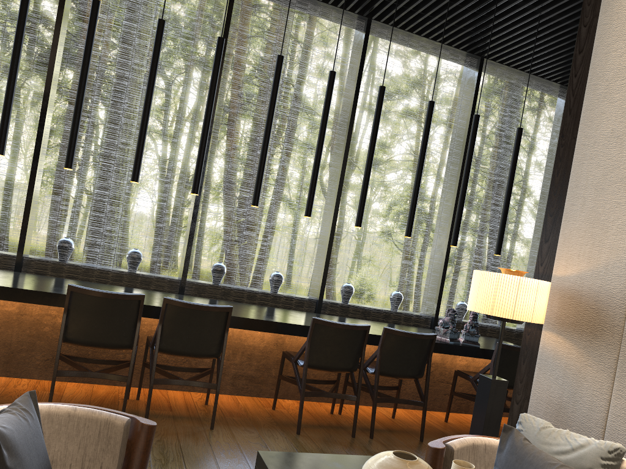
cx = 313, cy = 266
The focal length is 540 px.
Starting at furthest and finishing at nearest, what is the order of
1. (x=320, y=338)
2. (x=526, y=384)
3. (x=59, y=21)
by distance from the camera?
(x=59, y=21) → (x=320, y=338) → (x=526, y=384)

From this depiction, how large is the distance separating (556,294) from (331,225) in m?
3.40

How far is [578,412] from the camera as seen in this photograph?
8.40ft

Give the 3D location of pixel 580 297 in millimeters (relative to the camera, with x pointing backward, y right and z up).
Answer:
(-2655, 1312, -150)

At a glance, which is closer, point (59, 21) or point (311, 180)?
point (311, 180)

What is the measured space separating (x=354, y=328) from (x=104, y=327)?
1.69m

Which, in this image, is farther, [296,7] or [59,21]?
[296,7]

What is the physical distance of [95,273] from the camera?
17.3ft

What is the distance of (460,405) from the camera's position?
17.2 ft

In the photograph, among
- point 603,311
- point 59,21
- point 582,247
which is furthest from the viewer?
point 59,21

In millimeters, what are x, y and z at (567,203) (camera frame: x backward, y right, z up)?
(-2834, 1330, 330)

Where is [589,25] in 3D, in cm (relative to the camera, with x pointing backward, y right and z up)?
(-288, 147, 128)

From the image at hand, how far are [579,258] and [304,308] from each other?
362 centimetres

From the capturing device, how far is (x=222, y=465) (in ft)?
10.0

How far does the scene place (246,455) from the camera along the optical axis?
325cm

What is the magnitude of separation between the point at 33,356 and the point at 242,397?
1.62 metres

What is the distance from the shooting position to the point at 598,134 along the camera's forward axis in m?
2.71

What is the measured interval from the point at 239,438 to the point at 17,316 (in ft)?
6.18

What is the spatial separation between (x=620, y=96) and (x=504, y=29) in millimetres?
3532

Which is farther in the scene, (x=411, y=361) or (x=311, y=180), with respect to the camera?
(x=311, y=180)

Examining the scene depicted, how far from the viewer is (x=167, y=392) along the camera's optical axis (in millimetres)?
4246

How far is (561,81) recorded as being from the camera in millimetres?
6708

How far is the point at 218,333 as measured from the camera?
3677 millimetres
